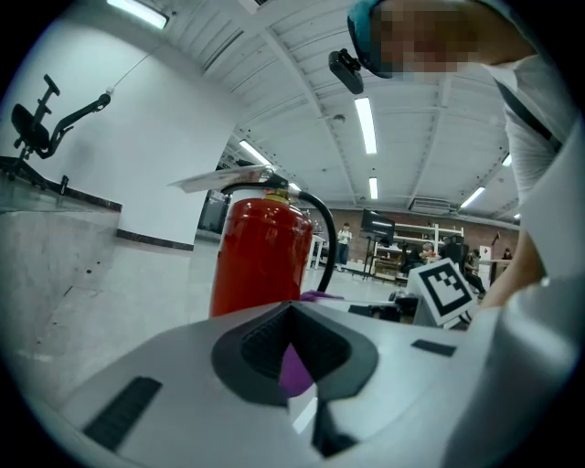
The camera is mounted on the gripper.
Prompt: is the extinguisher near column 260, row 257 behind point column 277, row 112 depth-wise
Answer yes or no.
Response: No.

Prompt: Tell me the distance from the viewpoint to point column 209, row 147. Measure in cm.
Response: About 170 cm.

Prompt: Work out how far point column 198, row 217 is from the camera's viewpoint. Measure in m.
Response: About 1.76 m.

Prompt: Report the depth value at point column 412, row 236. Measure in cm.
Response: About 391 cm.

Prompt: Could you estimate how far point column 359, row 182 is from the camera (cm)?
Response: About 397 cm.

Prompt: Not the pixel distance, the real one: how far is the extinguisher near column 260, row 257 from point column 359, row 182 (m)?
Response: About 4.72 m.

